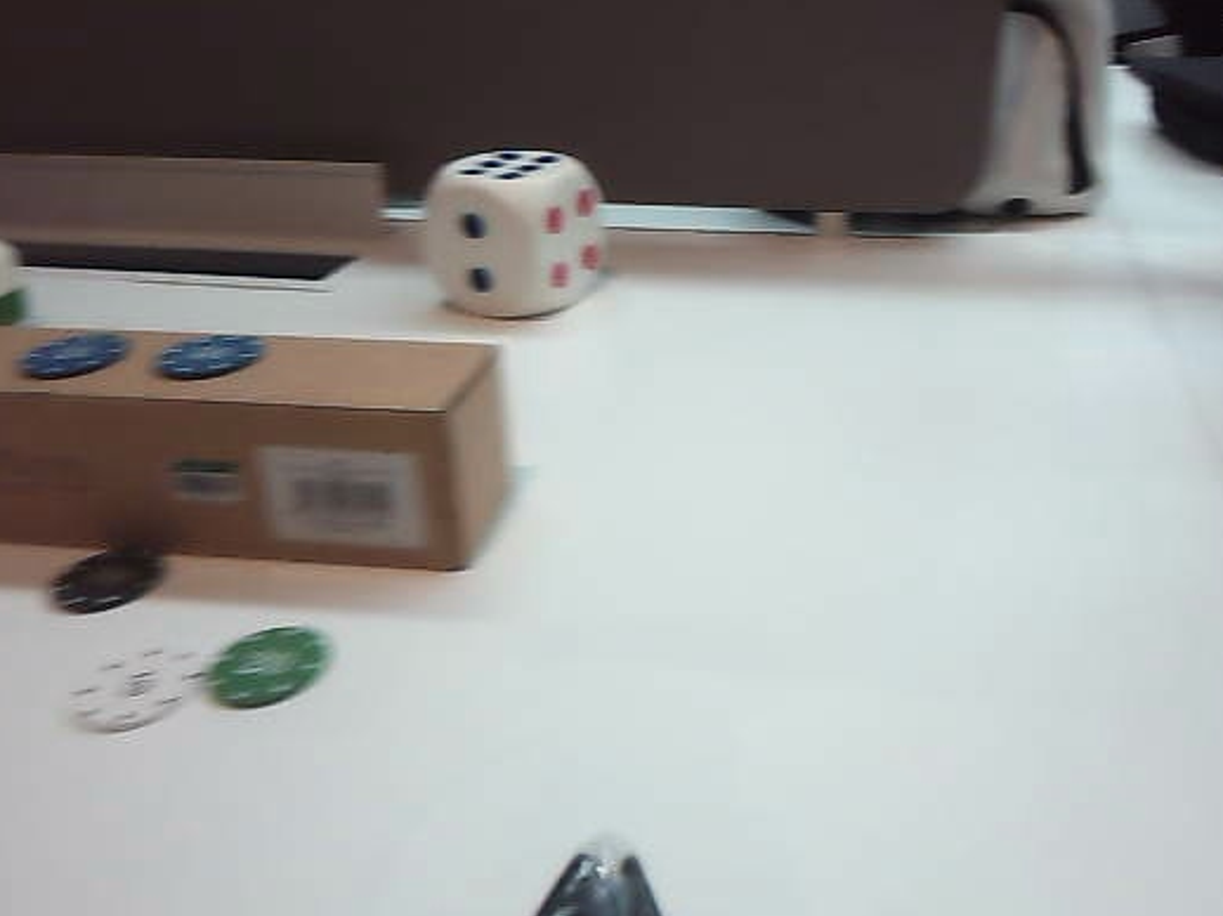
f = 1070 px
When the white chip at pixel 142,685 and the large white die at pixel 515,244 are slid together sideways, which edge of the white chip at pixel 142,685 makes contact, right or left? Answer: right
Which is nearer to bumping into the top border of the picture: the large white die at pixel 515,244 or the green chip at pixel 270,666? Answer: the large white die
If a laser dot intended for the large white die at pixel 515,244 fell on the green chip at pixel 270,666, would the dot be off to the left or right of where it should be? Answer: left
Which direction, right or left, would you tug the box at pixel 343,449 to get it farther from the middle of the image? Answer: left
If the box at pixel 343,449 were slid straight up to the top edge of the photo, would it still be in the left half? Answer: yes
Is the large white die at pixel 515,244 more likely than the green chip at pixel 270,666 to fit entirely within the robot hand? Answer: no
